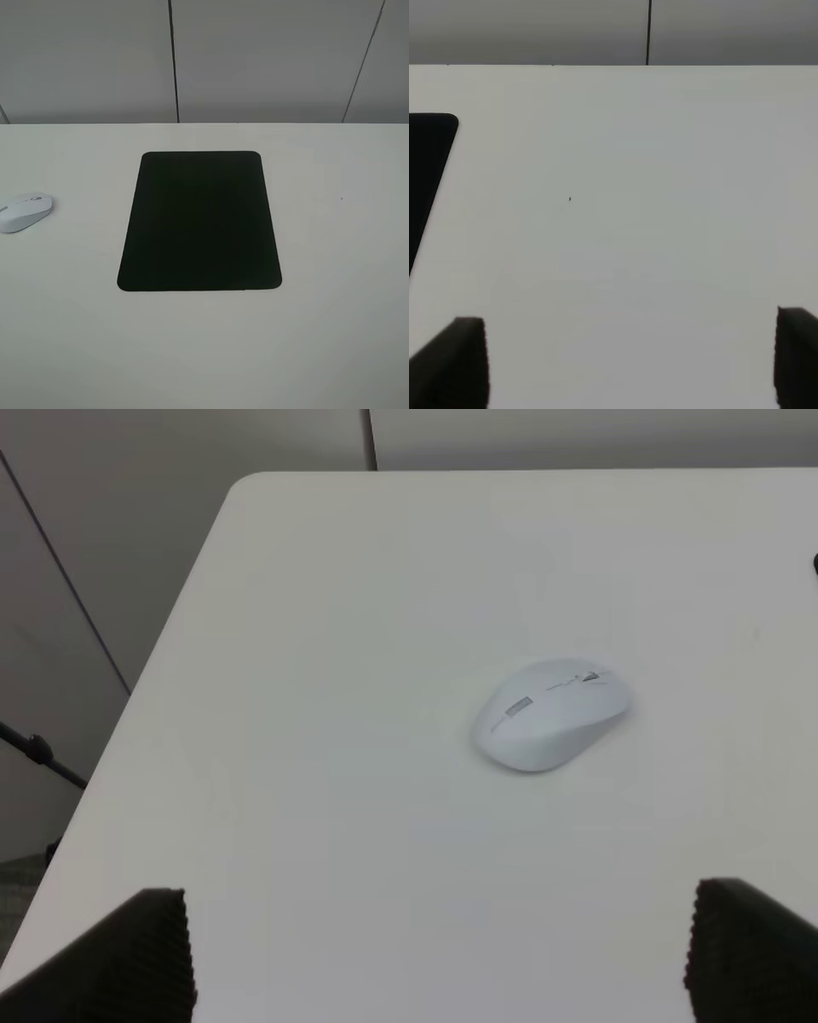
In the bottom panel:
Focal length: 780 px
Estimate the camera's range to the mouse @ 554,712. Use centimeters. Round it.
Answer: 45cm from the camera.
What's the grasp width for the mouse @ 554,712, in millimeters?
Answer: My estimate is 64mm.
